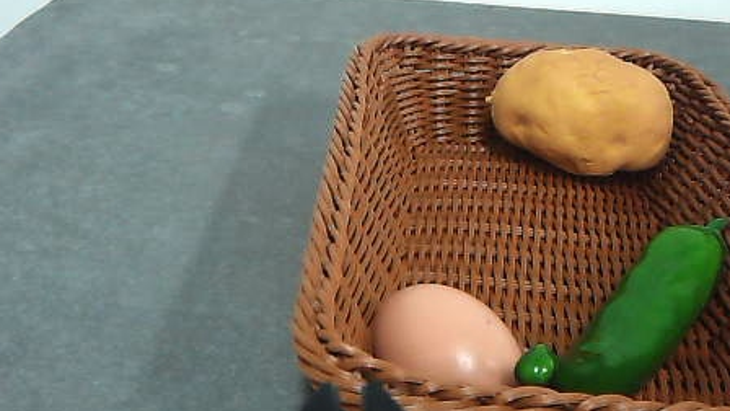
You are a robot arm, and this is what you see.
Tap the green pepper seen at (659, 299) on its left side, camera view. Does the green pepper seen at (659, 299) end up farther or closer, relative to the egg seen at (430, 330)?
Answer:
Farther.
Listing them right to left as the camera sees them, which should I name first, the green pepper seen at (659, 299) or the egg seen at (430, 330)?
Answer:
The green pepper.
Which of the egg seen at (430, 330) or the lumpy orange-yellow fruit seen at (584, 110) could the wrist camera touch with a shorter straight move?
Answer:
The egg.
